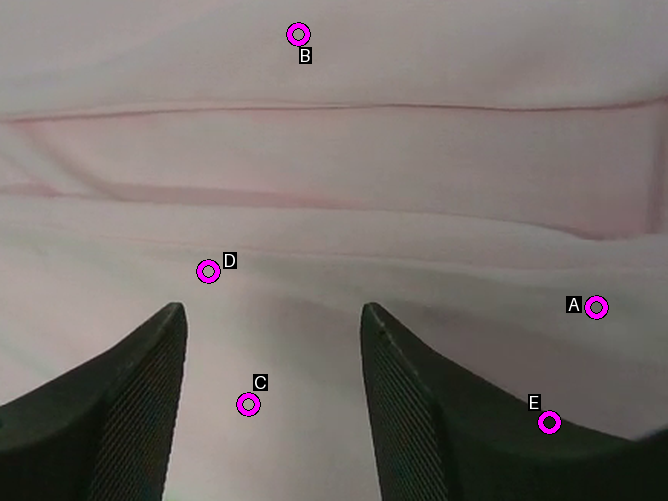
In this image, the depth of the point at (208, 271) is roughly 0.201 m.
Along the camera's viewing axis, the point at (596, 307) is 0.144 m out.
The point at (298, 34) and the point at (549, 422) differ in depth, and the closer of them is the point at (549, 422).
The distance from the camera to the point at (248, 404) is 0.198 m.
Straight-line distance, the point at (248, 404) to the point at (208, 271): 0.046 m.
